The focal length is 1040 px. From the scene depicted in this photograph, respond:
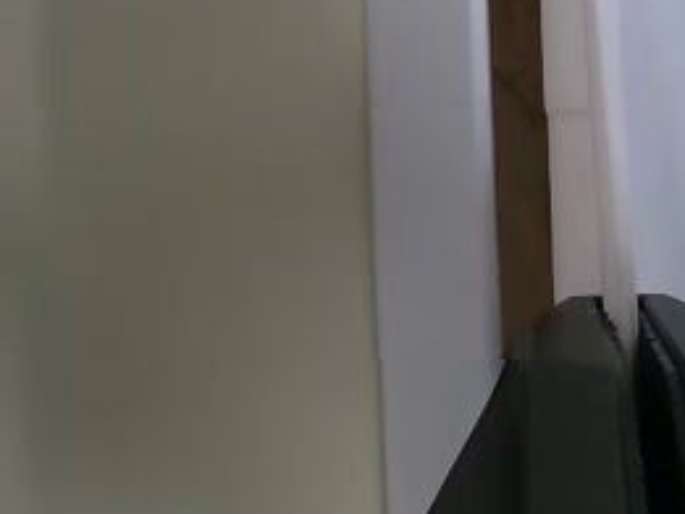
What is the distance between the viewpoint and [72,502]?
0.343 feet

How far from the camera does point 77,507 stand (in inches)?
4.13

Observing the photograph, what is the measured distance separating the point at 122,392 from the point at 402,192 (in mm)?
38

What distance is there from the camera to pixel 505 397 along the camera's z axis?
0.260 feet

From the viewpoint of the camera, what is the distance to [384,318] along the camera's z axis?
0.402 feet

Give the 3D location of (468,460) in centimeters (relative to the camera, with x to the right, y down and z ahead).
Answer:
(0.9, 1.5, 7.5)

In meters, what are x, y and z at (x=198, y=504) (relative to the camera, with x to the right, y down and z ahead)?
(-0.014, 0.026, 0.111)

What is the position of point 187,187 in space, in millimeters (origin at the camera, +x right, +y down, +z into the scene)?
(-15, -7, 111)

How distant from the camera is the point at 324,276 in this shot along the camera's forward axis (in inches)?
4.68

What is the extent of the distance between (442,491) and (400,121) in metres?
0.057

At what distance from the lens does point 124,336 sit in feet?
0.352

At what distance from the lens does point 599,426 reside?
71mm

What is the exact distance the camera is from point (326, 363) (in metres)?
0.119

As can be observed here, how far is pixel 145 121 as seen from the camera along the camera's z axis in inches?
4.26

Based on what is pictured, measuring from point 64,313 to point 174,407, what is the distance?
1.5 cm

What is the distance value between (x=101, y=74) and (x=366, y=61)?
3.1cm
